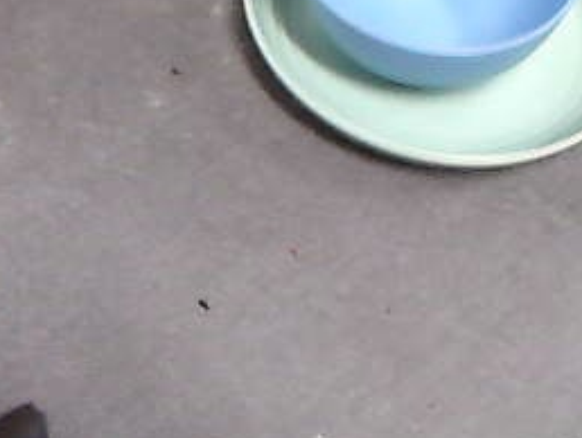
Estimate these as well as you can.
In this image, the depth of the plate at x=567, y=80 is roughly 487 mm.
In this image, the depth of the surface at x=138, y=226 is roughly 435 mm.
In this image, the depth of the surface at x=3, y=102 is roughly 467 mm.
In this image, the depth of the surface at x=195, y=231 is roughly 434 mm.
